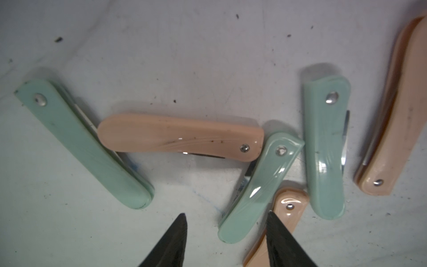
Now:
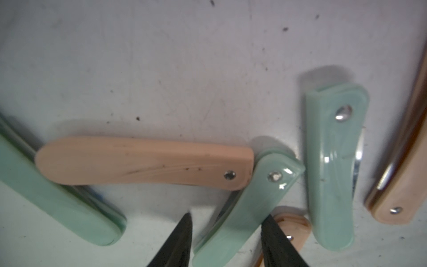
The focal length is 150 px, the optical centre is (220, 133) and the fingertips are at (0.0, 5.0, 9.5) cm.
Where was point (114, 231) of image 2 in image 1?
[146, 196]
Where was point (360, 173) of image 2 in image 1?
[349, 152]
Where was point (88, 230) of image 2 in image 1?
[125, 194]
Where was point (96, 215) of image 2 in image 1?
[133, 180]
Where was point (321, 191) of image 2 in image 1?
[316, 162]
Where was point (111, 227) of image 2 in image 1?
[144, 192]
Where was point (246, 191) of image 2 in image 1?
[260, 165]
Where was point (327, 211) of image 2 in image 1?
[322, 181]
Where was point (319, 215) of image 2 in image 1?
[315, 184]
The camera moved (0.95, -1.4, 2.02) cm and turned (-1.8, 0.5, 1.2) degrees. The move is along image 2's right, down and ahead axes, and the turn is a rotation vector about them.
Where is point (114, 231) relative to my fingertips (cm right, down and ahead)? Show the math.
Match in image 1: (146, 196)
Lens distortion: small
With the camera's turn undone = (146, 196) rotated by (1.8, -0.5, -1.2) degrees = (147, 192)
Shift in y = 192 - 231 = -39 px
Pixels from centre = 192 - 133 = 59 px
Depth = (focal length * move down - pixels from centre * move ahead) / shift = (150 * (-1.4) - 59 * 2.02) / (-39) = (-210 - 119.18) / (-39) = -329.18 / (-39) = 8.4 cm
Right of the camera: about -6.0 cm
Down from the camera: about 5.1 cm
From the fingertips = (right, down, depth) - fingertips = (-6.0, 5.1, 8.4) - (0.0, 5.0, 9.5) = (-6.0, 0.1, -1.1) cm
Between the fingers? no
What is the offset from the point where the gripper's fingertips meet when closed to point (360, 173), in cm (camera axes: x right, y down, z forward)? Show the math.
Match in image 1: (349, 152)
Lens distortion: small
With the camera's turn undone = (349, 152) rotated by (1.8, -0.5, -1.2) degrees = (347, 144)
Shift in y = 144 - 173 = -29 px
Pixels from centre = 144 - 133 = 11 px
Depth = (focal length * move down - pixels from centre * move ahead) / shift = (150 * (-1.4) - 11 * 2.02) / (-29) = (-210 - 22.22) / (-29) = -232.22 / (-29) = 8.0 cm
Right of the camera = (x - centre x) * depth / focal length = (360 - 220) * 8.0 / 150 = 7.5 cm
Down from the camera = (y - centre y) * depth / focal length = (173 - 133) * 8.0 / 150 = 2.1 cm
From the fingertips = (right, down, depth) - fingertips = (7.5, 2.1, 8.0) - (0.0, 5.0, 9.5) = (7.5, -2.9, -1.5) cm
Between the fingers? no
